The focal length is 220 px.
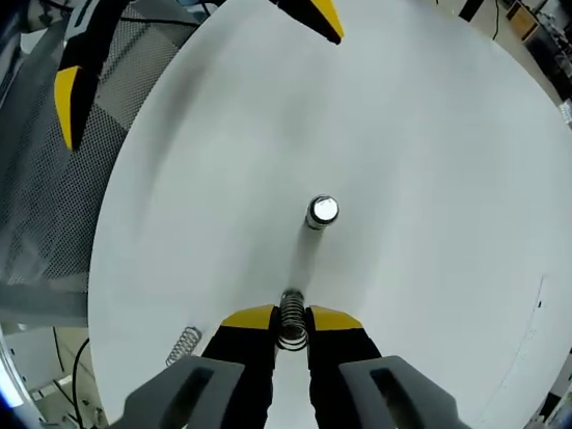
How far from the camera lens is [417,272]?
15.0 centimetres

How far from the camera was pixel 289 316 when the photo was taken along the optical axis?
0.112m

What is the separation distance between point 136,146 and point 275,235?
6.54 inches

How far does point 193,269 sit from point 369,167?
160 mm

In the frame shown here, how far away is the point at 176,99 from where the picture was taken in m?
0.180

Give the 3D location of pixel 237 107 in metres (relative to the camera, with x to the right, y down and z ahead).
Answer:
(-0.043, -0.093, 0.174)

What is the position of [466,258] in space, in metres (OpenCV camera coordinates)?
(0.164, 0.040, 0.147)

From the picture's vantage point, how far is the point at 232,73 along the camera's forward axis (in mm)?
179

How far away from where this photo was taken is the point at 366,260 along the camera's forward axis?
15.4 centimetres

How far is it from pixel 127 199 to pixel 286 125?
16.3cm

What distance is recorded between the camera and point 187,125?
0.175m

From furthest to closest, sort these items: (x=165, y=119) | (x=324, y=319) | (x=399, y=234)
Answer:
1. (x=165, y=119)
2. (x=399, y=234)
3. (x=324, y=319)

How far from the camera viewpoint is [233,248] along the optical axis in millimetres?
161

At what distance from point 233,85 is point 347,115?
0.108m

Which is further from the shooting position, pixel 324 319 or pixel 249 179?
pixel 249 179

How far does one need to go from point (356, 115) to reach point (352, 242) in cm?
10.5

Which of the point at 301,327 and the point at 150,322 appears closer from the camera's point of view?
the point at 301,327

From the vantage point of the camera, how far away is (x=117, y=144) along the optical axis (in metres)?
0.215

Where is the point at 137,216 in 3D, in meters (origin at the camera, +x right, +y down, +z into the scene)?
(-0.136, 0.002, 0.169)

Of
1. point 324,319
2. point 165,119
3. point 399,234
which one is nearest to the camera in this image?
point 324,319

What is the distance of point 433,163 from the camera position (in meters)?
0.158

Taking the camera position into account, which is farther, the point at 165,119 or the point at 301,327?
the point at 165,119

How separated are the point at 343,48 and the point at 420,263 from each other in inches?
8.66
